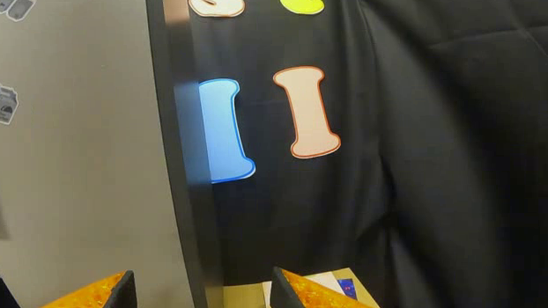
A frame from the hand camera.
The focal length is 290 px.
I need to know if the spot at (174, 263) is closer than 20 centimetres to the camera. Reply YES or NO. NO.
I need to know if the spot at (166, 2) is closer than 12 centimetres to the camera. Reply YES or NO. NO.
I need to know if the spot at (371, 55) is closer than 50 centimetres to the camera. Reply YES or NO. NO.
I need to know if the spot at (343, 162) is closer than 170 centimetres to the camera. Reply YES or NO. YES.
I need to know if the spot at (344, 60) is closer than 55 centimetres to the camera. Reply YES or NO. NO.
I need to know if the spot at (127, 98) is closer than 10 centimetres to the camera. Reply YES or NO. NO.
